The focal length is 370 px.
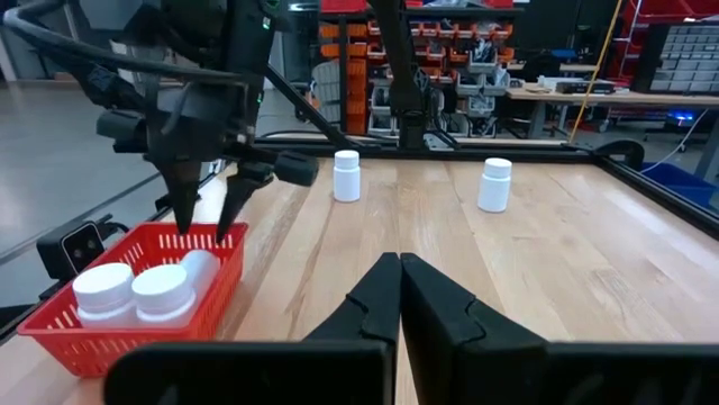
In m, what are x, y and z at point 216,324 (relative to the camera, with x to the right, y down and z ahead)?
(-0.122, 0.102, 0.305)

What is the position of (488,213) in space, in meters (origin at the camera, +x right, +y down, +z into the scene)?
(0.182, 0.013, 0.518)

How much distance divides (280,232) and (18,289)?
1895mm

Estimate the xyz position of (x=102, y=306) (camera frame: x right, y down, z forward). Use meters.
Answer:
(-0.178, 0.071, 0.248)

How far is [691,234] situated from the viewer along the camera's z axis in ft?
1.509

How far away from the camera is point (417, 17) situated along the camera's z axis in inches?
87.51

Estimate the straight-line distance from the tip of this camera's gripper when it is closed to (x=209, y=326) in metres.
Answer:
0.234

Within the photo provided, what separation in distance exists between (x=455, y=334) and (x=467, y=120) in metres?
2.499

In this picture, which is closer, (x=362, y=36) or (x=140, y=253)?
(x=140, y=253)

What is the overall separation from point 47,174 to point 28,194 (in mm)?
402

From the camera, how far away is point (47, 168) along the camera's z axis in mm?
3017

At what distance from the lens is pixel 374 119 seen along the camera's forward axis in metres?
2.602

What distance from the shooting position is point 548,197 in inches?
22.35

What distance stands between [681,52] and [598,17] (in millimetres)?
1713

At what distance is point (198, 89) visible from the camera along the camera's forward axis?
0.846 feet

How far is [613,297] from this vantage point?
1.142ft

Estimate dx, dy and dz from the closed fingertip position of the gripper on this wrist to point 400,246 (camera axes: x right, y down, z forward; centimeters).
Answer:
(3.7, 3.2, 32.5)

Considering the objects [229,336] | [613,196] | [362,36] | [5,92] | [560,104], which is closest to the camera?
[229,336]

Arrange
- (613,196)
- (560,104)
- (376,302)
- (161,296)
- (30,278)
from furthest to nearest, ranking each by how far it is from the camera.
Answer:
(560,104)
(30,278)
(613,196)
(161,296)
(376,302)

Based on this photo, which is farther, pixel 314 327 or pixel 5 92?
pixel 5 92

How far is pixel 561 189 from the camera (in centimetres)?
59.7

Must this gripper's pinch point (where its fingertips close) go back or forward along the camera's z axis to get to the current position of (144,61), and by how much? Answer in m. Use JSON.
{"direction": "forward", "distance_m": 0.124}

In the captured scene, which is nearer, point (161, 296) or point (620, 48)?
point (161, 296)

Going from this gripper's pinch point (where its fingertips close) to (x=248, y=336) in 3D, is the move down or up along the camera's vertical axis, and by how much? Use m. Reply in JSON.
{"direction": "down", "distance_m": 0.092}

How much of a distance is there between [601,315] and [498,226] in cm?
17.4

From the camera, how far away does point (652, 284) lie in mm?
367

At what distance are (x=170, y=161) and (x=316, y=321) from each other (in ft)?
0.588
